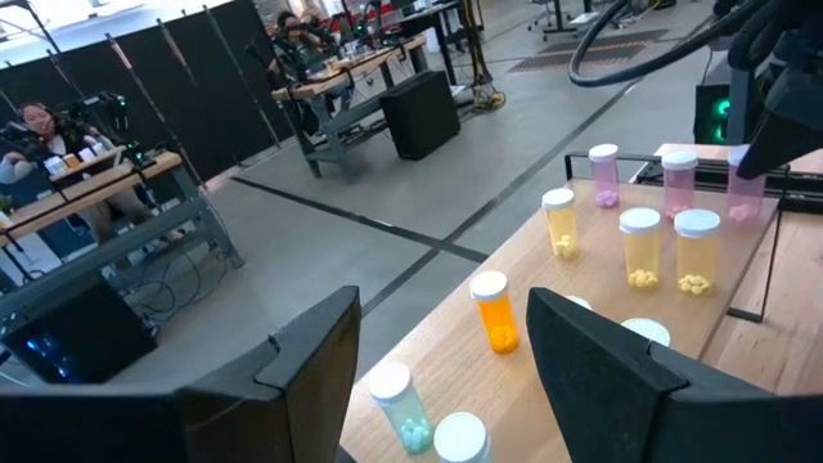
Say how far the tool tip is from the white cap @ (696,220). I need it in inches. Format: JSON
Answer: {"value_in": 9.8}
